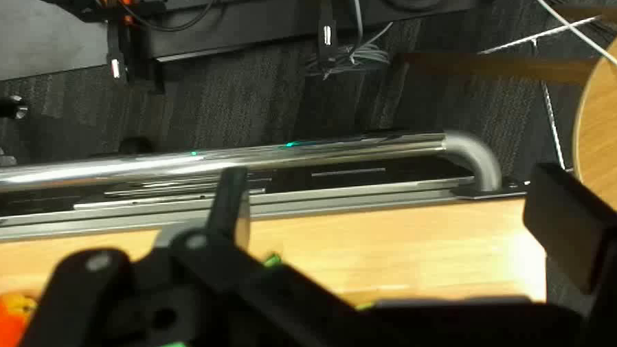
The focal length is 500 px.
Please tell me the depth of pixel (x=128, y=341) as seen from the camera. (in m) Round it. About 0.10m
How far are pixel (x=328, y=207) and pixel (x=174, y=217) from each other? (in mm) About 147mm
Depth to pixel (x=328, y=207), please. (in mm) About 453mm
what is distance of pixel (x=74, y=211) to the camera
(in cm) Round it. About 51cm
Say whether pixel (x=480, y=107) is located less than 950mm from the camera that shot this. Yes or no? No
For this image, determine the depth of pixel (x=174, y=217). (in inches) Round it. About 19in
